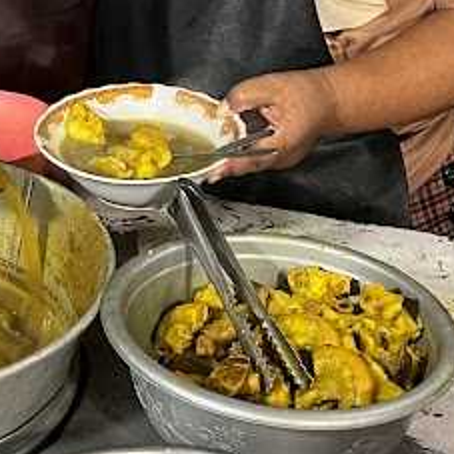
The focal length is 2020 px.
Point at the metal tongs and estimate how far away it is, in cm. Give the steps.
Location: (235, 289)
Edges: (175, 189), (301, 391)
Size in pixels = sqrt((301 - 175)^2 + (391 - 189)^2) = 238 px
True size: about 19.3 cm
Depth = focal length * true size / size in pixels = 2020 * 19.3 / 238 = 163.8 cm
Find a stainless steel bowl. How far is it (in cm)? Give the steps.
Location: (267, 427)
Edges: (103, 319), (427, 407)
Size in pixels = sqrt((427 - 103)^2 + (407 - 319)^2) = 336 px
True size: about 25.8 cm
Depth = focal length * true size / size in pixels = 2020 * 25.8 / 336 = 155.1 cm
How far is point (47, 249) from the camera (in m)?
1.812
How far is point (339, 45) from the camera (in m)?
2.314
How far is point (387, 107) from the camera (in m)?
2.193
